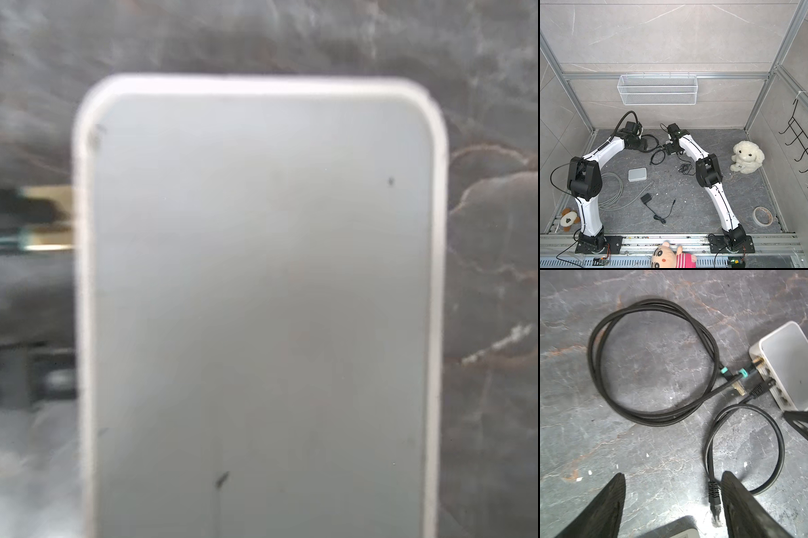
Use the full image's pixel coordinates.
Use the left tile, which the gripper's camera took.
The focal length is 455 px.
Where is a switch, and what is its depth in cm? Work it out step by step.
Position in the image: (264, 351)
Edge pixels: (77, 359), (441, 366)
Size in the image = √((441 - 77)² + (366 - 359)²) = 364 px
Actual size ≈ 7.1 cm
Distance = focal length · actual size / size in the image = 455 · 7.1 / 364 = 8.9 cm
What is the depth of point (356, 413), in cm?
8.9
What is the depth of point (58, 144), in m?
0.108
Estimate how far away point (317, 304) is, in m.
0.088
